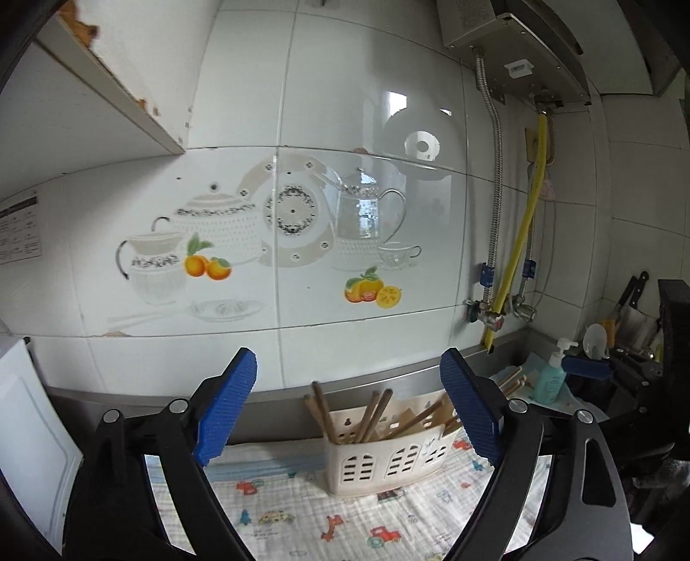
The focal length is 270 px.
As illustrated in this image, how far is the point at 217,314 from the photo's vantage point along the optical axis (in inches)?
13.03

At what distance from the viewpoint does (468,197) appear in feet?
1.45

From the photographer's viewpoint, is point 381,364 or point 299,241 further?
point 381,364

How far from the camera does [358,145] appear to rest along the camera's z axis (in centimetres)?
34.6

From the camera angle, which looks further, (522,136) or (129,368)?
(522,136)

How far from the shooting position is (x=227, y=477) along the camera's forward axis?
11.76 inches

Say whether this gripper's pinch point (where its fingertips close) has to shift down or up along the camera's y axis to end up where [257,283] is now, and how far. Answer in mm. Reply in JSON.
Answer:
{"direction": "up", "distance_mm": 29}

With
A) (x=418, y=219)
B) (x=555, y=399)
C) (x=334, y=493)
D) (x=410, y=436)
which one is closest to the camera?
(x=410, y=436)

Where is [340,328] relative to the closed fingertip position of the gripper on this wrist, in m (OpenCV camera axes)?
(-0.012, 0.041, 0.276)

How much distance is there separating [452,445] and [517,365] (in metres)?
0.37

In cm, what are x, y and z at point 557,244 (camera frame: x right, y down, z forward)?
(54.1, -8.9, 52.6)

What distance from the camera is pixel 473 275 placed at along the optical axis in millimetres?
488

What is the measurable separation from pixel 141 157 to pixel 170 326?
0.23 metres

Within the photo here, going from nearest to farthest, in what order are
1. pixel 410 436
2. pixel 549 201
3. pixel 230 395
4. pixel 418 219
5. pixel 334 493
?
pixel 230 395 → pixel 410 436 → pixel 334 493 → pixel 418 219 → pixel 549 201

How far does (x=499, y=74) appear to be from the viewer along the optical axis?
34.7cm

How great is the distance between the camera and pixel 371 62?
0.32 metres

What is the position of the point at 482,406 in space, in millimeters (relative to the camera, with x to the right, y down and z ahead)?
(47, 44, 76)

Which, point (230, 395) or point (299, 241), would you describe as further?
point (299, 241)

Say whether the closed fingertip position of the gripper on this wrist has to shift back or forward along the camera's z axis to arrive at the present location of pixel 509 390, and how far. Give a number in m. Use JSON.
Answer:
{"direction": "forward", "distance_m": 0.114}

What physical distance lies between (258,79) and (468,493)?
67.8 centimetres

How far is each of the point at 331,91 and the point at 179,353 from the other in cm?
43.6

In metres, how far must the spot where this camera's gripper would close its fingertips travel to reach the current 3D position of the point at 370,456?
0.23

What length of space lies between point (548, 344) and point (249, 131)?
31.16 inches

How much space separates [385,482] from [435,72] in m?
0.68

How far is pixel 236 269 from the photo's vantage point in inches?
12.91

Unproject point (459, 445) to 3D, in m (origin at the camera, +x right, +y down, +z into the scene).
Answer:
(0.205, 0.305, 0.389)

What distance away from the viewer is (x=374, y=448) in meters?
0.27
